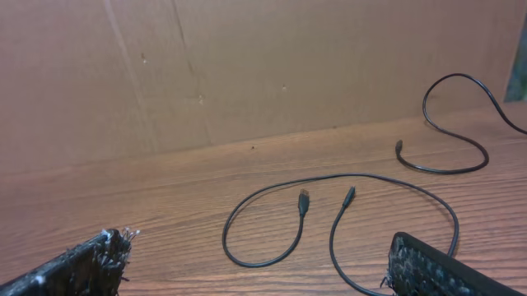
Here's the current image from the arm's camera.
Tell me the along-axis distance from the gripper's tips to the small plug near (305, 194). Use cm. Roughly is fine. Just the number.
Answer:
27
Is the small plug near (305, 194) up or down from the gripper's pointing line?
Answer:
down
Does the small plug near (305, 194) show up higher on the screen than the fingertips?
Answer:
yes
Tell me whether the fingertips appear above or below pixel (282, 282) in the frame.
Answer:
above
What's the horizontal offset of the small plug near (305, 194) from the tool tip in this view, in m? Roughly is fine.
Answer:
right: 0.07
